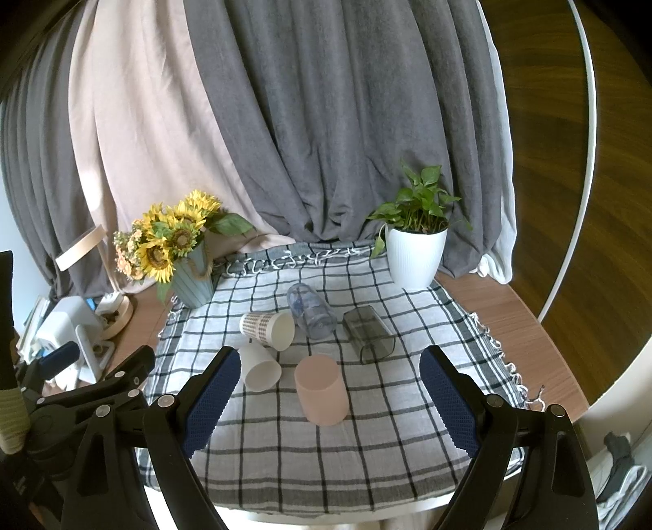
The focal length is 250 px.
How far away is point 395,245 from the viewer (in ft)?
1.691

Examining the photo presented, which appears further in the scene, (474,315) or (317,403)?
(474,315)

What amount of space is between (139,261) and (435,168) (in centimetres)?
65.7

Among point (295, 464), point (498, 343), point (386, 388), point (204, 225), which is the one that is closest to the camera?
point (295, 464)

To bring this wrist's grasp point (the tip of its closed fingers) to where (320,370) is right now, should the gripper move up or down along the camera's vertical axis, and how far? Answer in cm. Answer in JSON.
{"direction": "down", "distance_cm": 7.9}

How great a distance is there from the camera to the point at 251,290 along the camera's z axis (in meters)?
0.628

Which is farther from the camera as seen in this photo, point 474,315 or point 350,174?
point 350,174

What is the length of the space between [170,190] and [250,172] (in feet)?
0.778

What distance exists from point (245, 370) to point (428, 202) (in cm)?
43.6

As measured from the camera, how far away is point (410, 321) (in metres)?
0.493

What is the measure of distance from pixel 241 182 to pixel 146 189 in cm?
27.8

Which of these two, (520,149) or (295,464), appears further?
(520,149)

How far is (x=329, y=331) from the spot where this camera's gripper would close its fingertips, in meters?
0.357

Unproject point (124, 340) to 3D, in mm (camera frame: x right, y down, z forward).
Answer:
(-568, 167, 508)

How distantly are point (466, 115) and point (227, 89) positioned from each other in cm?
51.6

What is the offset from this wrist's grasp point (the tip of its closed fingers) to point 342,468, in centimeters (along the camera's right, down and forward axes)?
(1.7, 22.6, 14.8)

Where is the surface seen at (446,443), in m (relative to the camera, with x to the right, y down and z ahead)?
(0.171, 0.240, 0.282)

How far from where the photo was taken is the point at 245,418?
0.351 meters

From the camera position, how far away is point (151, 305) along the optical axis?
24.56 inches

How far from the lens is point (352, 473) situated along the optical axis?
270 mm

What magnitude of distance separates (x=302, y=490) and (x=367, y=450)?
0.364ft

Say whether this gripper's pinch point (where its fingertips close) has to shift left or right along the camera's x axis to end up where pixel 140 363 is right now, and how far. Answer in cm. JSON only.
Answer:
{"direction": "left", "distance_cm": 12.3}

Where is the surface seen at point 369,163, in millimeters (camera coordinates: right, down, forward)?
(110, -318, 626)

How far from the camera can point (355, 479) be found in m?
0.262

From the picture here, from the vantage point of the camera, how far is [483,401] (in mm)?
66

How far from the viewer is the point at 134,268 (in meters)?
0.408

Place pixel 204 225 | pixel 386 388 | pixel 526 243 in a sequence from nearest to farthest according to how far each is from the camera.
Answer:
pixel 386 388
pixel 526 243
pixel 204 225
